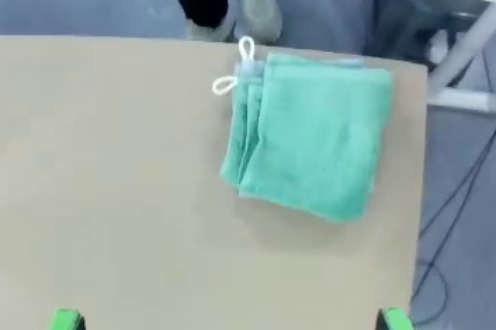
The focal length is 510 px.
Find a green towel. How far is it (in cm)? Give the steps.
Position in the image: (308, 120)
Edges: (232, 116), (380, 149)
Size in pixels = √((380 - 232)² + (149 - 116)²) = 152 px
Real size ≈ 18.5 cm
Distance from the camera = focal length · real size / size in pixels = 510 · 18.5 / 152 = 62.1 cm
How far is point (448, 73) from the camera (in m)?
1.215
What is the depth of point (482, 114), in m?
1.458
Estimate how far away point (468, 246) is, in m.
1.431
